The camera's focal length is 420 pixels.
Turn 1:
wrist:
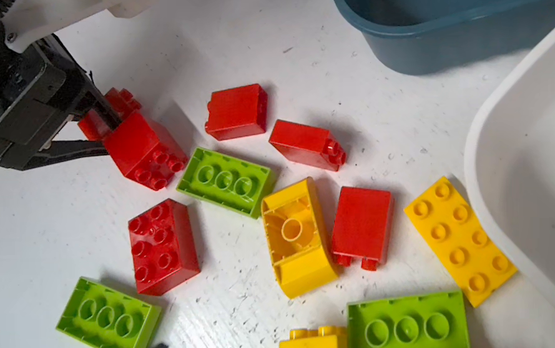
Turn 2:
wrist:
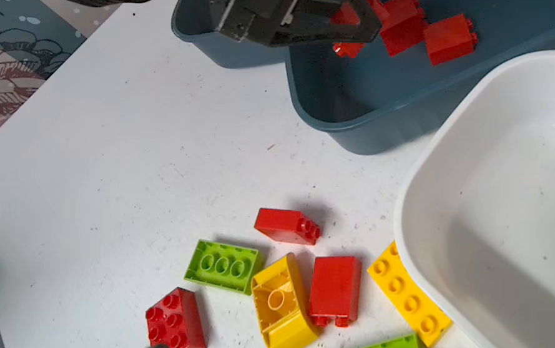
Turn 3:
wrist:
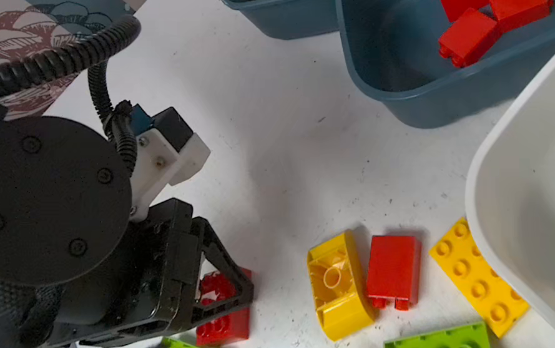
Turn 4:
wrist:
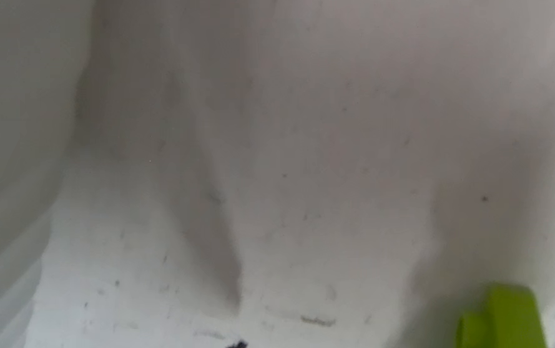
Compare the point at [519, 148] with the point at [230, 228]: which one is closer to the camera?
the point at [519, 148]
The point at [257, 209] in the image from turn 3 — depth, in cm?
about 38.4 cm
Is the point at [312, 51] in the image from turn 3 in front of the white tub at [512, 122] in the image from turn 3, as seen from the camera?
no
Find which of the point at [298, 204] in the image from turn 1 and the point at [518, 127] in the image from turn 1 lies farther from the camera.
the point at [298, 204] in the image from turn 1
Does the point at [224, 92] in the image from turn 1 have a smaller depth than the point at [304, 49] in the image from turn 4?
no
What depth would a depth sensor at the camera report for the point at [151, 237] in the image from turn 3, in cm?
about 28.1 cm
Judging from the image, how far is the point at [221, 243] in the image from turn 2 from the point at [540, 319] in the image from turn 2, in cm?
about 24.6 cm
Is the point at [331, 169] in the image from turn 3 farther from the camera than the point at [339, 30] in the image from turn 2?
yes
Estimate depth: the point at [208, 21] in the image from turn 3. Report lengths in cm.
about 55.7 cm
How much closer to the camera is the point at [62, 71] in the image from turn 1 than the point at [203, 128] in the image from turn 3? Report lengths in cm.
19.4 cm
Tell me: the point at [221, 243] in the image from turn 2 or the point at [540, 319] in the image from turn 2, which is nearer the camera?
the point at [540, 319] in the image from turn 2
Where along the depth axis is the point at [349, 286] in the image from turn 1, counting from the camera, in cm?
about 25.4 cm
